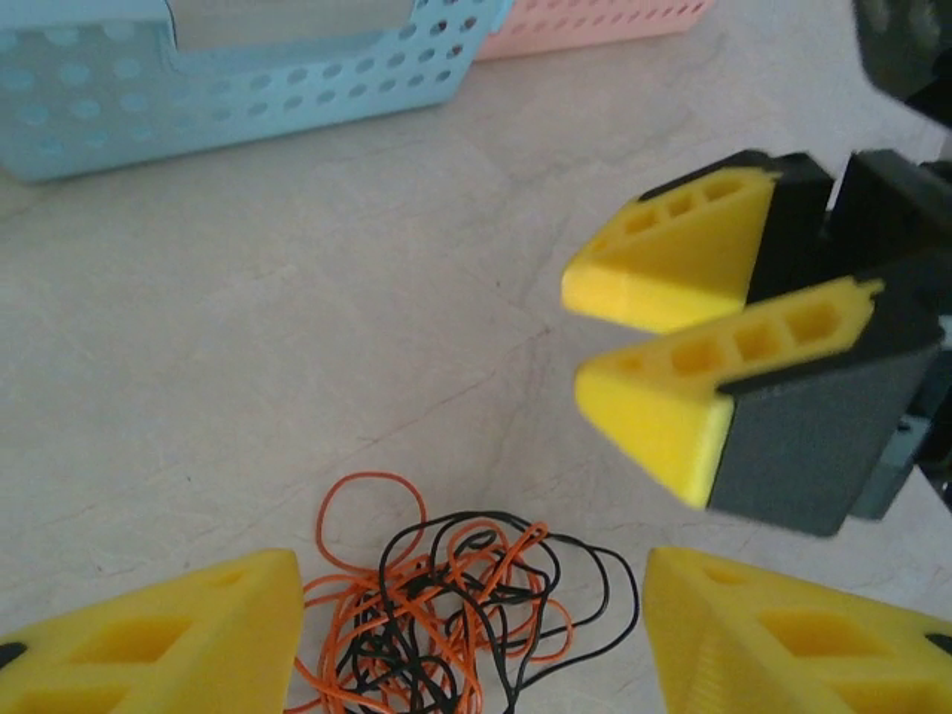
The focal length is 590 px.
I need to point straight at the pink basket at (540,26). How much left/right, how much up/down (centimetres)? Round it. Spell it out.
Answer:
Four centimetres to the right, ten centimetres up.
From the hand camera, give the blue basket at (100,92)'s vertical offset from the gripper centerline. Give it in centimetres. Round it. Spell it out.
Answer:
Seven centimetres up.
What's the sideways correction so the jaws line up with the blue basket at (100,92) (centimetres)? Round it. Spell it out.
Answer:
Twelve centimetres to the left.
